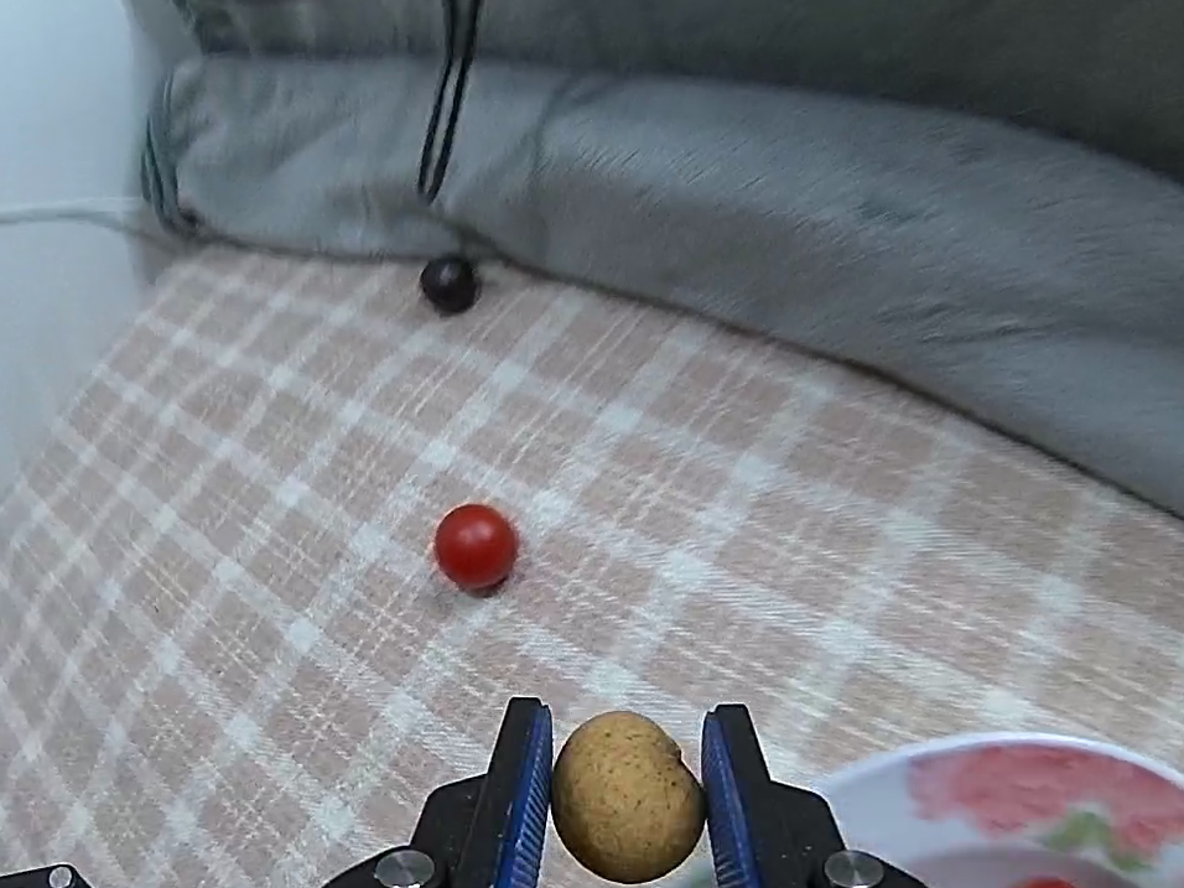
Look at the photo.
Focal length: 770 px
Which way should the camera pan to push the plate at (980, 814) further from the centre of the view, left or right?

Left

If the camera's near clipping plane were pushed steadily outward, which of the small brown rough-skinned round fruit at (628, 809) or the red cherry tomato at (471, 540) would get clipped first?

The small brown rough-skinned round fruit

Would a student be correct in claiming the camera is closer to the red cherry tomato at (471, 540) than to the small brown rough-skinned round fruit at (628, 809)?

No

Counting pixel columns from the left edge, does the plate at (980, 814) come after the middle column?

Yes

